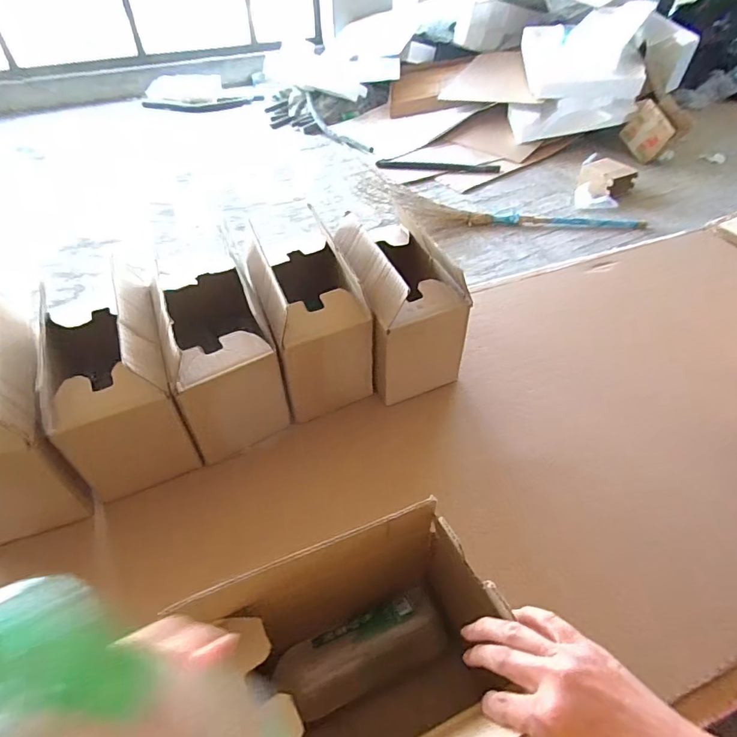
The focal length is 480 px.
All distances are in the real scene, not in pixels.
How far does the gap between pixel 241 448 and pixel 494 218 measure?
2.26 m

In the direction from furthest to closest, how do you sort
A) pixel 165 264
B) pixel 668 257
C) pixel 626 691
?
1. pixel 165 264
2. pixel 668 257
3. pixel 626 691

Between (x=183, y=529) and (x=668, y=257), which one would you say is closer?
(x=183, y=529)

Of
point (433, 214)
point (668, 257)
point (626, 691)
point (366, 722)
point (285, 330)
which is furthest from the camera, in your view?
point (433, 214)

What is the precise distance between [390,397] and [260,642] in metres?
0.41

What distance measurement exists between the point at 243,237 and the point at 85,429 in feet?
7.16

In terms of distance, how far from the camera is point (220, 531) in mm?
671

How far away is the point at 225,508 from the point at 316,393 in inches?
8.17

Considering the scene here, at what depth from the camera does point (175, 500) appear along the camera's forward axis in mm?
639

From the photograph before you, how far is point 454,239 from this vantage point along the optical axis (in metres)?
2.44

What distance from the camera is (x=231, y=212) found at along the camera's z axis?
2700 mm

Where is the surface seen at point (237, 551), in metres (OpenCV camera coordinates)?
(-0.188, 0.262, 0.681)

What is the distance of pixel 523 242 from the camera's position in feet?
8.00

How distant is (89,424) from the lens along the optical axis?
53.2 centimetres

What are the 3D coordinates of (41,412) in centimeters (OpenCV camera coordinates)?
(-34.7, 4.7, 50.5)

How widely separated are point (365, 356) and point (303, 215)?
2.08m

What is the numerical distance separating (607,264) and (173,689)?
104.1 centimetres

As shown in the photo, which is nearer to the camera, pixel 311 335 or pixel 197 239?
pixel 311 335

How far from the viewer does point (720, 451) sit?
28.06 inches

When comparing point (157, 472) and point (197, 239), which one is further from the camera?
point (197, 239)

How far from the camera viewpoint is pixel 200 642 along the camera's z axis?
0.700 feet

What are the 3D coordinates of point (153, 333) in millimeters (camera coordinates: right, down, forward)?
(-279, -45, 617)

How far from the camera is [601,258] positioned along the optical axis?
3.236 ft
